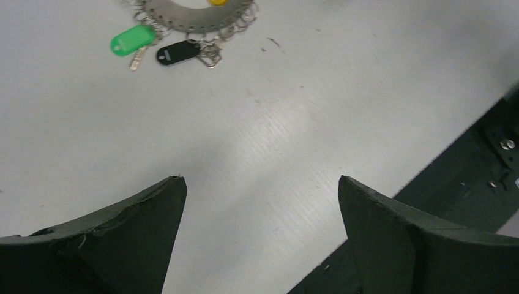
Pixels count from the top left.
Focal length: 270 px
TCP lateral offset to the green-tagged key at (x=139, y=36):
5.1 inches left
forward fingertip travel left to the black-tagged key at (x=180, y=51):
7.0 inches
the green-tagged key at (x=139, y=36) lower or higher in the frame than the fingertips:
higher
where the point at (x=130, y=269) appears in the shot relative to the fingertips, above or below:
below
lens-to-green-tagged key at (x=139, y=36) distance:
10.9 inches
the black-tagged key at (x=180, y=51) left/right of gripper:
left
